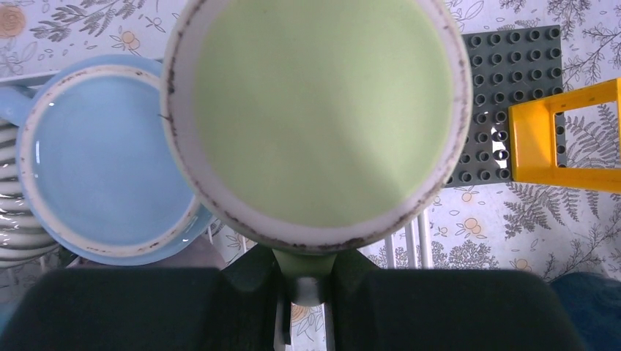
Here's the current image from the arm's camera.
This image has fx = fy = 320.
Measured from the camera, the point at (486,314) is 3 cm away.
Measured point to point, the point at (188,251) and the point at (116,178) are 7 cm apart.
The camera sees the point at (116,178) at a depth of 15 cm.
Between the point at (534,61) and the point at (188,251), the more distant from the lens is the point at (534,61).
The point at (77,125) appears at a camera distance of 14 cm.
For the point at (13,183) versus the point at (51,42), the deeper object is the point at (51,42).
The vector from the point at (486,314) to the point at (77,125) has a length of 17 cm.
